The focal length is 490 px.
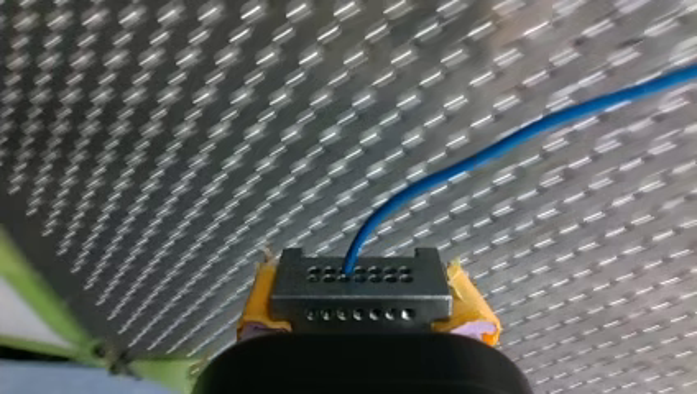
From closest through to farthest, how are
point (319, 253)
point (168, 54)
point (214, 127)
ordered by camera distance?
point (168, 54)
point (214, 127)
point (319, 253)

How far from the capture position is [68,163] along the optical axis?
299 mm

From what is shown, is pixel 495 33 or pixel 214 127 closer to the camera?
pixel 495 33

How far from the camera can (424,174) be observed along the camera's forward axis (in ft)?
0.783

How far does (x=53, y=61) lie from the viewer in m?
0.248

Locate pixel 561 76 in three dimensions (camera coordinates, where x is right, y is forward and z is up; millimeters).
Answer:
(81, 192, 52)

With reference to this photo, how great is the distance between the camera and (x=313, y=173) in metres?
0.256

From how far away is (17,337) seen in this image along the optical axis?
0.517 metres

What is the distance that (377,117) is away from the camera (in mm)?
224

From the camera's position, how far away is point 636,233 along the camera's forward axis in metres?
0.233

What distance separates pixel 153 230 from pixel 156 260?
1.31 inches

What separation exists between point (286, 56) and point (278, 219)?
10.3cm

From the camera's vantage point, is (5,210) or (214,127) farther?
(5,210)

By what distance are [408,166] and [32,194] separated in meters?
0.257

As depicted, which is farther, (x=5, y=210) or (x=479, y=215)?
(x=5, y=210)

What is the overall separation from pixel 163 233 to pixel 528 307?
0.760 feet

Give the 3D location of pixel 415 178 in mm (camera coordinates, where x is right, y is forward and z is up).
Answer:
(32, 242, 16)

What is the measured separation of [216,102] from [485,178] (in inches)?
5.29

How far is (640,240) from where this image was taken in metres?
0.237

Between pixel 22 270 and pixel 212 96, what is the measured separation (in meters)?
0.284

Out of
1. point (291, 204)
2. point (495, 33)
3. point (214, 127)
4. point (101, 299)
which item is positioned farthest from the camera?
point (101, 299)

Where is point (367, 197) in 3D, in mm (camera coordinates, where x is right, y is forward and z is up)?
(9, 259, 7)

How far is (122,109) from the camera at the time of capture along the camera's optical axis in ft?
0.849
